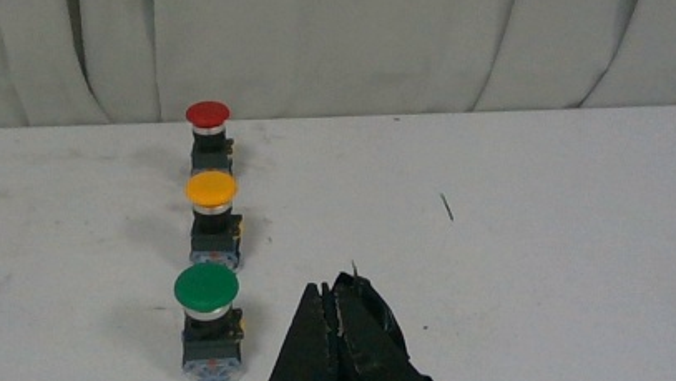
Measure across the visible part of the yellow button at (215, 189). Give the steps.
Actual size: about 3.7 cm
Opposite edges: (185, 189), (236, 189)
Size in the image = 236 - 185 = 51 px
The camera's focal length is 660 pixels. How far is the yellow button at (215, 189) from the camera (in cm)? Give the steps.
Distance = focal length * actual size / size in the image = 660 * 3.7 / 51 = 47.9 cm
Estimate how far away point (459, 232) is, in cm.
54.4
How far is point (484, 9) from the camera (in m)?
0.62
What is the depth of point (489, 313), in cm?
46.7
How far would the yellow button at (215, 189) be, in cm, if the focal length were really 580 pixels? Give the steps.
Distance = focal length * actual size / size in the image = 580 * 3.7 / 51 = 42.1 cm
